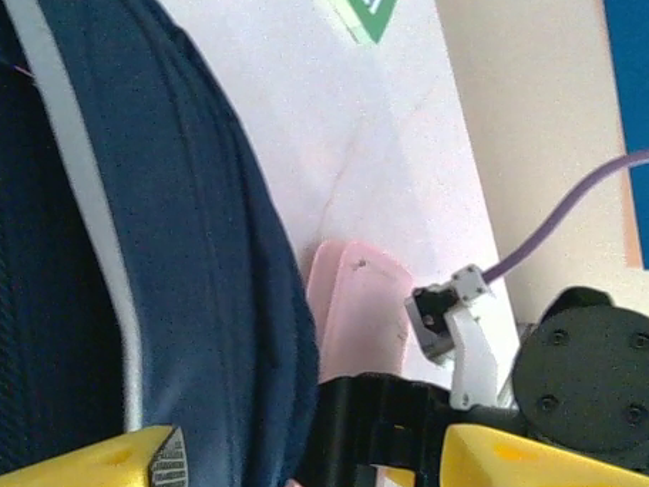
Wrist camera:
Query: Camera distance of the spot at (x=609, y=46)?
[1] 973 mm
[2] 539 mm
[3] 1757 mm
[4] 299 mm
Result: [2] 539 mm
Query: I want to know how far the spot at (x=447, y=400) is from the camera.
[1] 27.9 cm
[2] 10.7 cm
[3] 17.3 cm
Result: [1] 27.9 cm
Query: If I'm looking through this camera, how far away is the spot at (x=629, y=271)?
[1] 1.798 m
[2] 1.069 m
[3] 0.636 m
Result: [3] 0.636 m
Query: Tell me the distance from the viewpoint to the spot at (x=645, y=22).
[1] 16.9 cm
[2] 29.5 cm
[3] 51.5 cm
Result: [3] 51.5 cm
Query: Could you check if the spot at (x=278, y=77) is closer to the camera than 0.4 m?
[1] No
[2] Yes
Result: [2] Yes
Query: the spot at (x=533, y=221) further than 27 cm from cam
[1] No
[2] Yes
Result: [2] Yes
